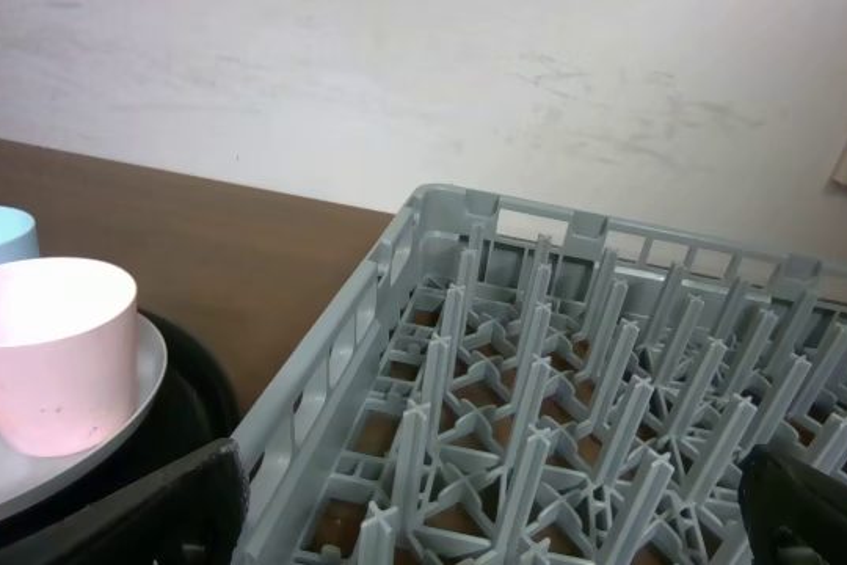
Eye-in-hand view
- Robot, how far forward along the approach axis is the pink cup at pixel (63, 346) from your fingertips?
- The approach depth from the fingertips to the pink cup at pixel (63, 346) is about 120 mm.
- how far till the fingertips are even with the light-blue cup at pixel (18, 236)
- Looking down the gripper's axis, the fingertips are behind the light-blue cup at pixel (18, 236) by 193 mm.
